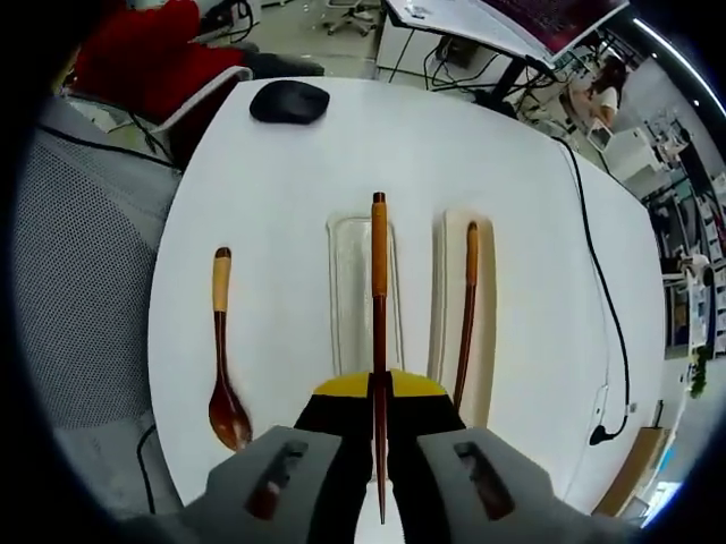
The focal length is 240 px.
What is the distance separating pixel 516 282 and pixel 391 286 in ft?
0.440

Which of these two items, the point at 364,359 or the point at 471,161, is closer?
the point at 364,359

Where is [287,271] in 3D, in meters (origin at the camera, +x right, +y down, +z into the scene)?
(-0.073, 0.006, 0.188)

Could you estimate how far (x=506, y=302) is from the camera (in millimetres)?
211

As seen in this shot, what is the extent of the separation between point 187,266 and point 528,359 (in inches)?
13.70

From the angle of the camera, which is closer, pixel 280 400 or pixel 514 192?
pixel 280 400

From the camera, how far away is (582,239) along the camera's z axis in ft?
0.848

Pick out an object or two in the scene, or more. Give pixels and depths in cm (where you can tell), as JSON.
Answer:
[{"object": "grey mesh chair", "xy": [81, 283]}, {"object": "dark wooden chopstick", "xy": [380, 272], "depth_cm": 12.5}, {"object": "wooden spoon", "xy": [222, 365], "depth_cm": 15.4}, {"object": "black cable", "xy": [607, 294]}, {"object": "black mouse", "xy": [290, 102], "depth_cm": 21.0}, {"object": "white round table", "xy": [475, 160], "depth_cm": 25.3}]

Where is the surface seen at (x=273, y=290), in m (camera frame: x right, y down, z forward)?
(-0.083, 0.021, 0.183)

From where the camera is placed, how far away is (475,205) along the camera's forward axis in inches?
9.21

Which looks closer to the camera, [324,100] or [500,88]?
[324,100]

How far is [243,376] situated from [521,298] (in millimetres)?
271

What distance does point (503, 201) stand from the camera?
0.243 m

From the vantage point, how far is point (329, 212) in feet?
0.679

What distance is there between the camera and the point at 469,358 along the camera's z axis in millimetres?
186

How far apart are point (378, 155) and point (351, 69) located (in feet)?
5.807

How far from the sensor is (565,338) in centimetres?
21.3

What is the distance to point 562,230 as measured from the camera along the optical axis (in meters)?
0.253
